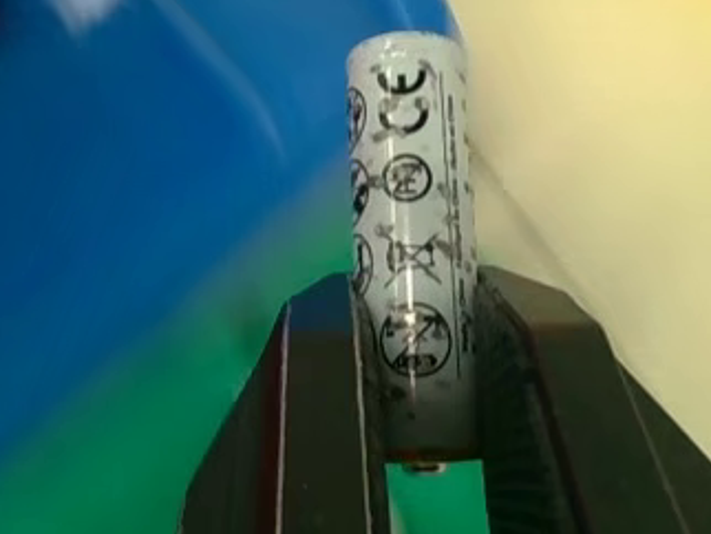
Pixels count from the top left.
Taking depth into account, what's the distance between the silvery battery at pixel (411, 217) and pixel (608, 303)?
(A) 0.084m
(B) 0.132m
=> (B) 0.132m
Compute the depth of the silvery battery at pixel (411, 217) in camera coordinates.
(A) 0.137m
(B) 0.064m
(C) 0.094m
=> (C) 0.094m
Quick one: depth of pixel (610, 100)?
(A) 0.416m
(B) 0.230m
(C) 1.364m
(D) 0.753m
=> (B) 0.230m
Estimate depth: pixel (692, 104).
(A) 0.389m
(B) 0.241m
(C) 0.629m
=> (B) 0.241m
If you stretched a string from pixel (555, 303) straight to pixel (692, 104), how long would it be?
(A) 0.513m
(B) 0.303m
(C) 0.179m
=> (C) 0.179m
